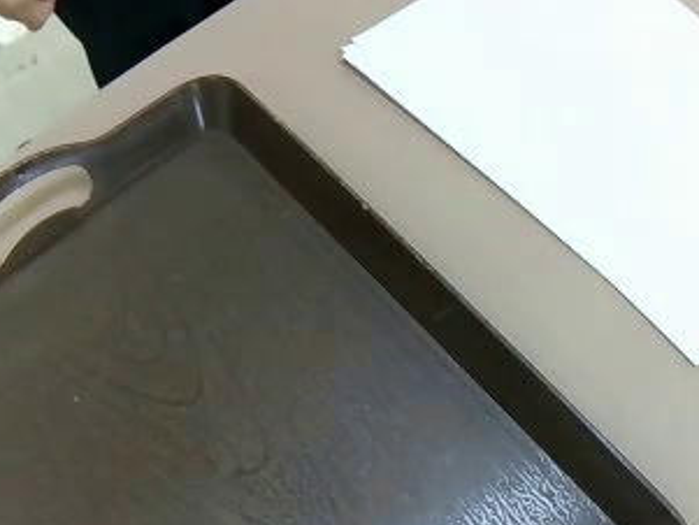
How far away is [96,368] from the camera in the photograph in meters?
0.43

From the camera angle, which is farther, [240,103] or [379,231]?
[240,103]

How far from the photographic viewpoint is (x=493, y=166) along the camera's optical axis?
492mm

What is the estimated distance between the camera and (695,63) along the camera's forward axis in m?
0.53

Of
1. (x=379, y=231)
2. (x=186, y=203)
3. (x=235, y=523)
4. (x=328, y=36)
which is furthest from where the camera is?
(x=328, y=36)

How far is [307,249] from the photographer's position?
0.46 meters

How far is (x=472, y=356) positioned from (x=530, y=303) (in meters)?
0.05

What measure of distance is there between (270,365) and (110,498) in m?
0.11

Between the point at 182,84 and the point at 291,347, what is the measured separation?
0.566 feet

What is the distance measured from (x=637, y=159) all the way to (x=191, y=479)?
32.2cm

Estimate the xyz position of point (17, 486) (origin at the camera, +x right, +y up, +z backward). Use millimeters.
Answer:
(-175, -113, -405)

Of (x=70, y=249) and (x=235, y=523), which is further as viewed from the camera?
(x=70, y=249)

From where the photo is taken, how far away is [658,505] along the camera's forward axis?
1.219 ft

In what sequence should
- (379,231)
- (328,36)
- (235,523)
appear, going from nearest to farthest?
(235,523) < (379,231) < (328,36)

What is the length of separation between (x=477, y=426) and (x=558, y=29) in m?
0.28

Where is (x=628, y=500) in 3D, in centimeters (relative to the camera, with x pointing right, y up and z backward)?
(13.6, -11.5, -38.3)

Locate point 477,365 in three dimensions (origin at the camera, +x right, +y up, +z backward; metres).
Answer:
(0.065, -0.053, -0.424)

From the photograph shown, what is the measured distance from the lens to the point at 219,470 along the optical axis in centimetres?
40.8

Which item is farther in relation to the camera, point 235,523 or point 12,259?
point 12,259

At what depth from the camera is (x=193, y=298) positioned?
17.75 inches

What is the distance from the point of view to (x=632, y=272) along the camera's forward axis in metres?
0.46

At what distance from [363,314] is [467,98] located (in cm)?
16.2

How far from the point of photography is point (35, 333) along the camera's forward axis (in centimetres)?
44.3
